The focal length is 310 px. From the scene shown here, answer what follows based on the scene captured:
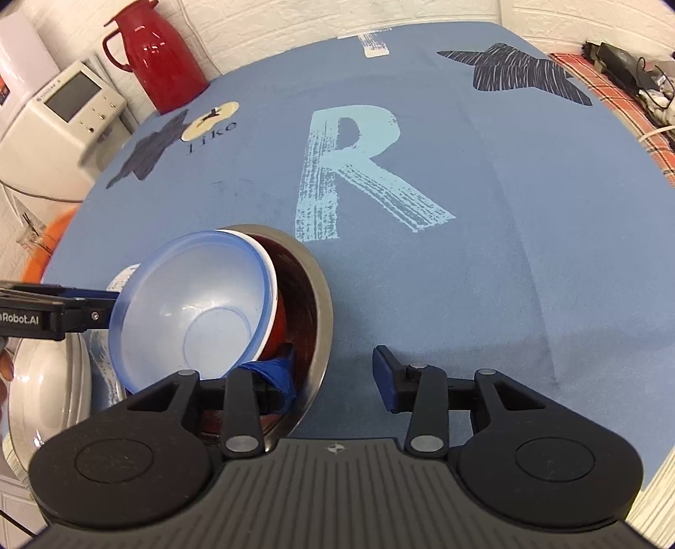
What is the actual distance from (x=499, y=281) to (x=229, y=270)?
0.519 ft

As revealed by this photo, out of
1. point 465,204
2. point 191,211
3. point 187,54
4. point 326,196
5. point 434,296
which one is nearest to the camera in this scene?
point 434,296

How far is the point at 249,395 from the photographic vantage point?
3.01 inches

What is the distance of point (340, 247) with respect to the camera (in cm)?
22.2

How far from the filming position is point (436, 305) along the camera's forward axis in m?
0.180

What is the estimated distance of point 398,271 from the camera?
199 mm

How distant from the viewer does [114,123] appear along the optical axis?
0.631 m

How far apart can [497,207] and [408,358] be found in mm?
128

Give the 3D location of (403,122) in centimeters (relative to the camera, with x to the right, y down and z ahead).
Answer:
(6.8, -15.5, 28.7)

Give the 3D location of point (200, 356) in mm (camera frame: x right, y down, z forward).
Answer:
(-77, 46, 162)

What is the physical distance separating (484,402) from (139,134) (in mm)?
800

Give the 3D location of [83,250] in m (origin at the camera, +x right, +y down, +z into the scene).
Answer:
(-0.381, -0.038, 0.360)

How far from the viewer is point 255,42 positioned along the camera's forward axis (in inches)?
22.08

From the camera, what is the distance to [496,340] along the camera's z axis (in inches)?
6.22

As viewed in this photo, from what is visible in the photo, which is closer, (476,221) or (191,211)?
(476,221)

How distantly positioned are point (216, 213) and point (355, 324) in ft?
0.612

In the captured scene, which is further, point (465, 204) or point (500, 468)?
point (465, 204)

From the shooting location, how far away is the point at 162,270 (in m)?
0.164

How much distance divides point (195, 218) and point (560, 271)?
321mm

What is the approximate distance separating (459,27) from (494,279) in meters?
0.601

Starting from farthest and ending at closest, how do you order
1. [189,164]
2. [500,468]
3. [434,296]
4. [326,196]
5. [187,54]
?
[187,54] → [189,164] → [326,196] → [434,296] → [500,468]

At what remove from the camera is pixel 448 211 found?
21.3 cm

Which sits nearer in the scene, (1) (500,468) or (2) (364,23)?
(1) (500,468)
